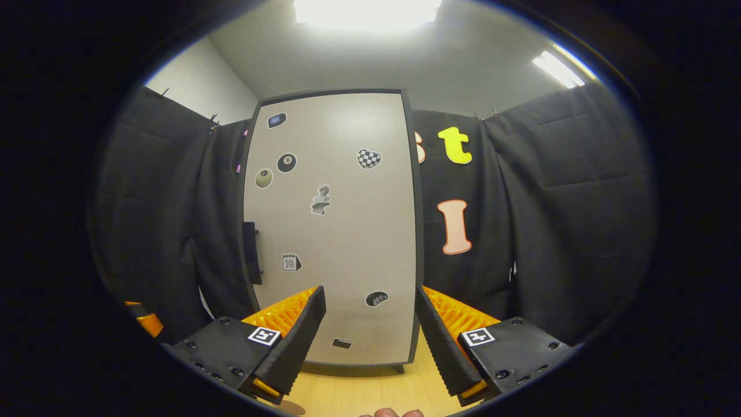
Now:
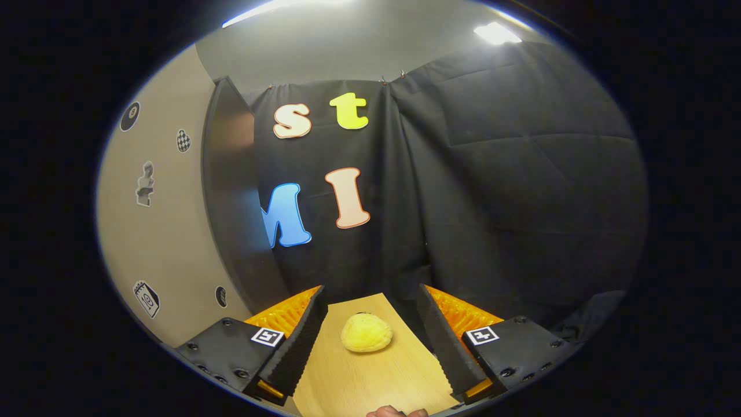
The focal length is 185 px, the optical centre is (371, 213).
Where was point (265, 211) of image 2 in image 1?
hidden
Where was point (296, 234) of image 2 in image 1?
hidden
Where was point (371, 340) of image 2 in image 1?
hidden
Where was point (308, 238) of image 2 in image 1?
hidden
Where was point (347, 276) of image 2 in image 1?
hidden
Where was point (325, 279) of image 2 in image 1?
hidden
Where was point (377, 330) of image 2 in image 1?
hidden
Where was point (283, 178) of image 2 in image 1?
hidden
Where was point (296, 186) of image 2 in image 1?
hidden
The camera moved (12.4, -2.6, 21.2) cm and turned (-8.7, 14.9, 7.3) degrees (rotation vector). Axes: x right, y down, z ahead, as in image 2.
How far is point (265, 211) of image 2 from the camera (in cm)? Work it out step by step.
In image 1: hidden, so can't triangulate
Depth ≈ 73.1 cm
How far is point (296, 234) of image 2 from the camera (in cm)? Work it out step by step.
In image 1: hidden, so can't triangulate
Depth ≈ 78.9 cm
